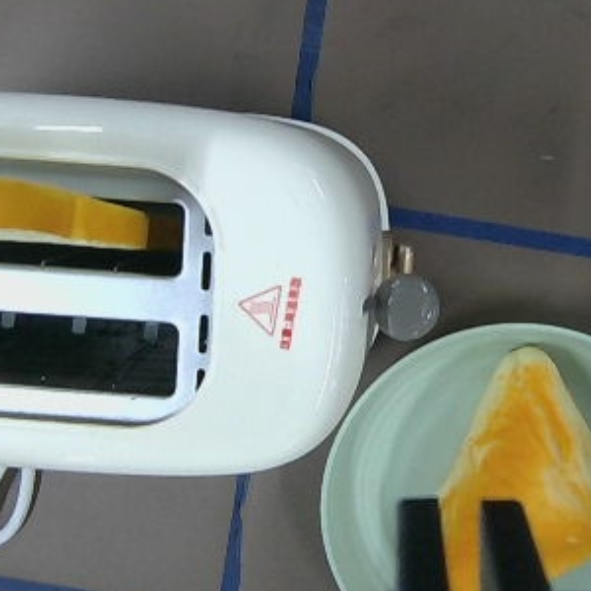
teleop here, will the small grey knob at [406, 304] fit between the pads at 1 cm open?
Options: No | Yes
No
